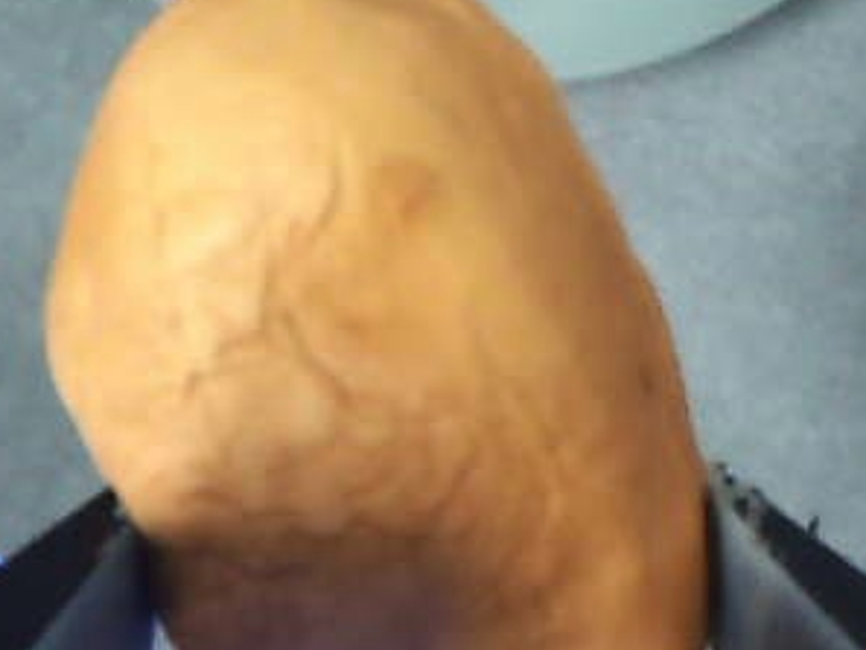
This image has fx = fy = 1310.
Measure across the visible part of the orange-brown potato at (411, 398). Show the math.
True size ≈ 5.0 cm
Edges: (137, 521), (651, 291)
Size in the image = √((651 − 137)² + (521 − 291)²) = 563 px
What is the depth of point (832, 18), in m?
0.38
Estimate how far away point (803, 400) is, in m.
0.36
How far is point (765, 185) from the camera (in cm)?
37.0
